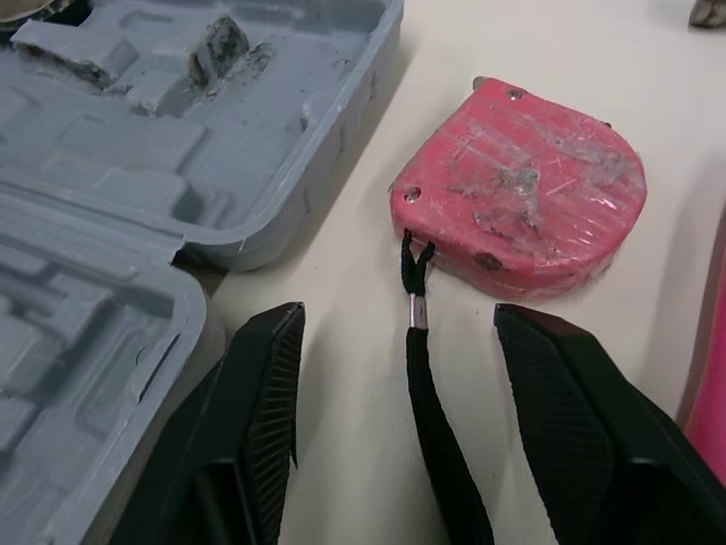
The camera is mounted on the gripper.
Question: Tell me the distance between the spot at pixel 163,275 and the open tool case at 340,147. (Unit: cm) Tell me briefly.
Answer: Just about 6 centimetres.

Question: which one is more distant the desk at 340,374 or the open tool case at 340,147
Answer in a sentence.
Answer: The open tool case is further away.

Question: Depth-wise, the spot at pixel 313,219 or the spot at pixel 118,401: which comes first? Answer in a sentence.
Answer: The spot at pixel 118,401 is the nearer one.

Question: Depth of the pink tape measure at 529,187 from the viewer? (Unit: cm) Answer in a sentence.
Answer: It's 11 centimetres away.

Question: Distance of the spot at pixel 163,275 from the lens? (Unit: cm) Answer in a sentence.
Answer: It's 10 centimetres away.

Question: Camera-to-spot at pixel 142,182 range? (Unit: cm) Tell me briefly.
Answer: Around 13 centimetres.

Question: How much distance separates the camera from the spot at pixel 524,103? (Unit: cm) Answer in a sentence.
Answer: It's roughly 12 centimetres from the lens.

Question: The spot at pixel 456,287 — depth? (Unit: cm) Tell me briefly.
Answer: Depth: 12 centimetres.

